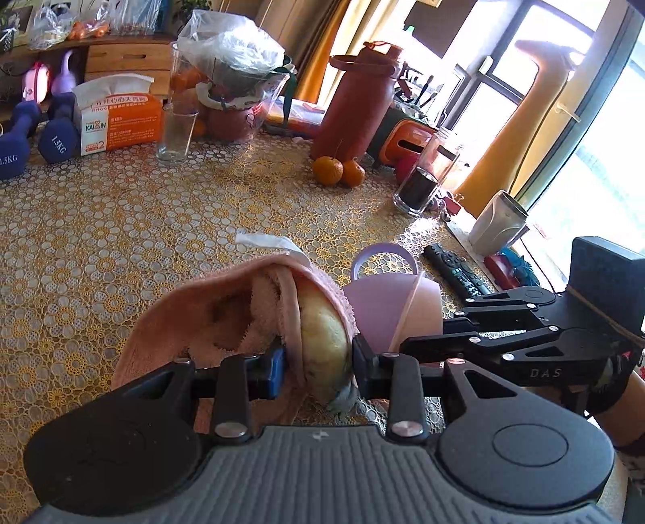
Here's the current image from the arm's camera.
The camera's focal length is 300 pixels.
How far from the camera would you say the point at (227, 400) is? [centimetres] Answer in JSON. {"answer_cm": 6.9}
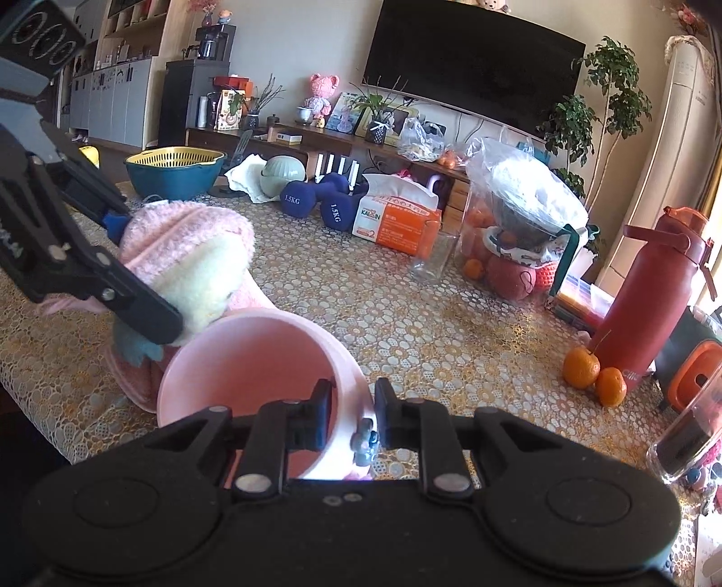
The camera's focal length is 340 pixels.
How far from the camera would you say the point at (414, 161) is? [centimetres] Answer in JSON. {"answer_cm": 155.6}
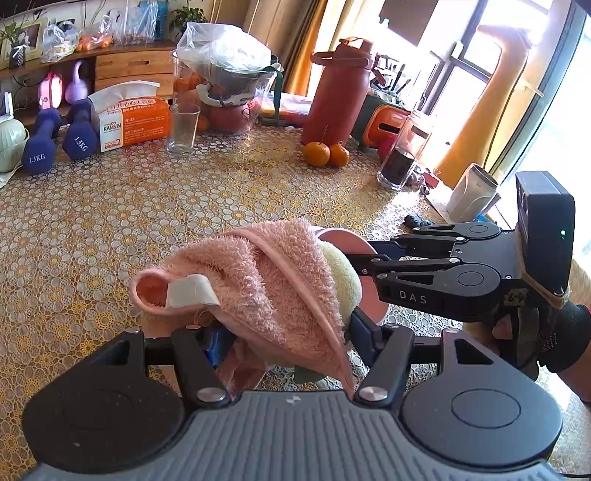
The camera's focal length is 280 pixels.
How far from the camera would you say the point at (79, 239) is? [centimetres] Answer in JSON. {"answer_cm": 25.3}
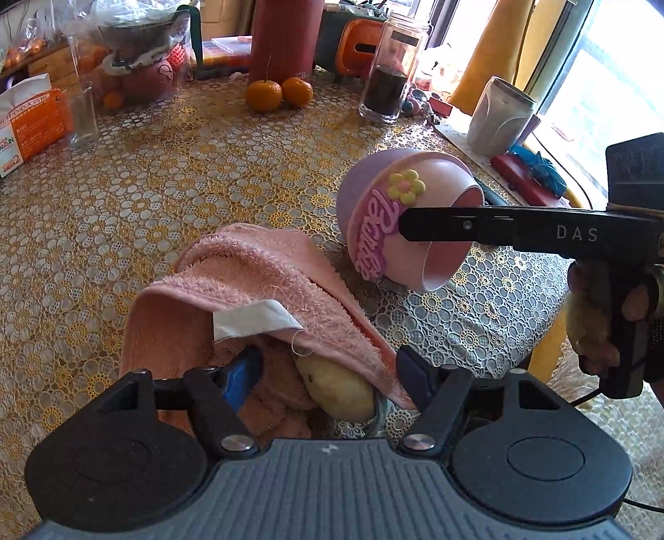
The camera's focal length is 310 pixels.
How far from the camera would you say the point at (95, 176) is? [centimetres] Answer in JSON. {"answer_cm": 25.4}
